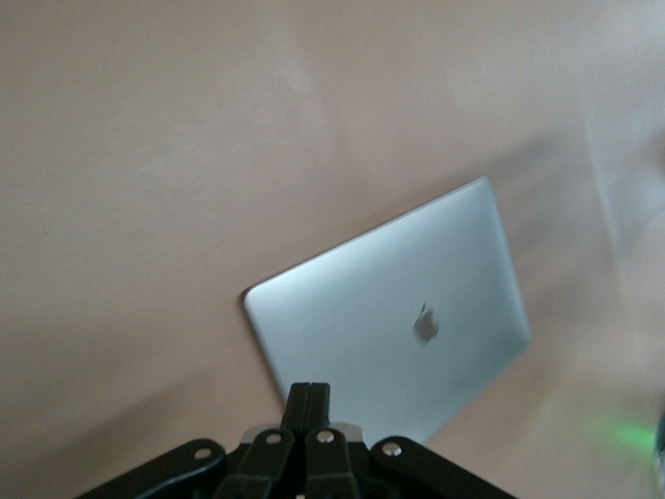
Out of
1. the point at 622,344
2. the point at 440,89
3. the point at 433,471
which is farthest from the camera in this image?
the point at 622,344

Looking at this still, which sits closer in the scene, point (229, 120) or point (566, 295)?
point (229, 120)

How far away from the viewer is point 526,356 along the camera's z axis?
0.498 meters

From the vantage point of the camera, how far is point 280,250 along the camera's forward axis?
32.4cm

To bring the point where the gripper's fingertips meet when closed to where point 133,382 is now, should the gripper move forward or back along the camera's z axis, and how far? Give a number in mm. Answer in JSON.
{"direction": "forward", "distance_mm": 102}

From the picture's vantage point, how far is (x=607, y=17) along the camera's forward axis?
2.055ft

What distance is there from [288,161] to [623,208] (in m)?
0.592

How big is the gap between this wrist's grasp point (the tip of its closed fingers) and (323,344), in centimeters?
17.5

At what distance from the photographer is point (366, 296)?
36.3 cm

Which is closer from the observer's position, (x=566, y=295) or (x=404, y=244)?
(x=404, y=244)

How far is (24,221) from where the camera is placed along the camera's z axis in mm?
237

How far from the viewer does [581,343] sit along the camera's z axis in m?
0.569

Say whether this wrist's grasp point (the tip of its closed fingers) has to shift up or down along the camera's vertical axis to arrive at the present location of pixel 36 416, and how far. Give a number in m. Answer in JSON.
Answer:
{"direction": "down", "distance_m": 0.035}

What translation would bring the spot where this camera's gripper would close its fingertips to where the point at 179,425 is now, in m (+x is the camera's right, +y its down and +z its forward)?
(-0.099, 0.058, 0.116)

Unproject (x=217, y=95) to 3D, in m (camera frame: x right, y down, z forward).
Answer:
(-0.088, -0.119, 0.300)

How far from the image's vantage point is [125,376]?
264 mm

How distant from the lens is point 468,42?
451 millimetres

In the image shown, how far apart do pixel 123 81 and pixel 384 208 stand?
233mm

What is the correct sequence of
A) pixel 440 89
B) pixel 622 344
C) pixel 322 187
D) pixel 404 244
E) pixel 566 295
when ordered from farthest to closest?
pixel 622 344
pixel 566 295
pixel 440 89
pixel 404 244
pixel 322 187

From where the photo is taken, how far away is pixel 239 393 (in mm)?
304

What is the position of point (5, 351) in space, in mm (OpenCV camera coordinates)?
(-191, 57, 231)

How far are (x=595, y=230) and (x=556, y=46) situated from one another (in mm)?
268

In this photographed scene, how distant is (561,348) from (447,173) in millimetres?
306

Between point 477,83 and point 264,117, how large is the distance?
27.4cm

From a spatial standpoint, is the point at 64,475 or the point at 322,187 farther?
the point at 322,187

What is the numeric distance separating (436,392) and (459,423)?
0.058 m

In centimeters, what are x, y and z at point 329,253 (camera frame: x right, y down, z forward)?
(-0.5, -0.1, 34.5)
